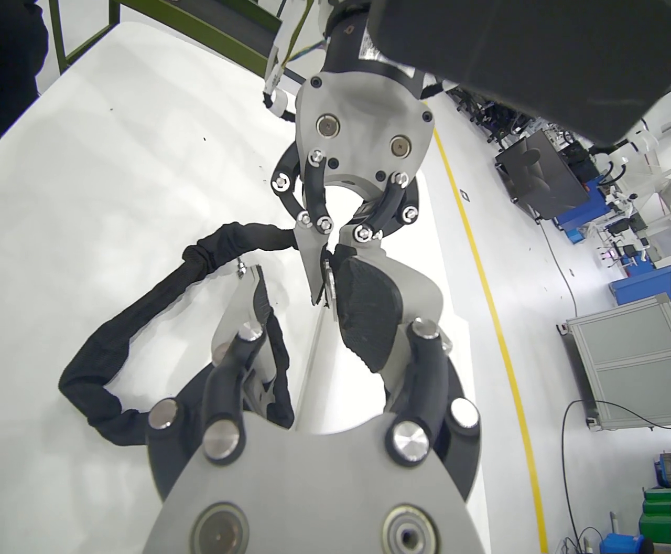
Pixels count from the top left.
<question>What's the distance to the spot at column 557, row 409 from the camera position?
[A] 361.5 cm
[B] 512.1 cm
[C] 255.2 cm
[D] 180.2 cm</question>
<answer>D</answer>
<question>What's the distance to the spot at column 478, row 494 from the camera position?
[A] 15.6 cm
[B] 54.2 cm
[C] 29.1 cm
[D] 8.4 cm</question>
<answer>C</answer>
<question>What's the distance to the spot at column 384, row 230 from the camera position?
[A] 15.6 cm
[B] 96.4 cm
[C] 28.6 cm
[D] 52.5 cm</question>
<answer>A</answer>
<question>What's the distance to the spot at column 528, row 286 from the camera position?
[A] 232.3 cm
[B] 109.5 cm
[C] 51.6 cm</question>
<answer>A</answer>
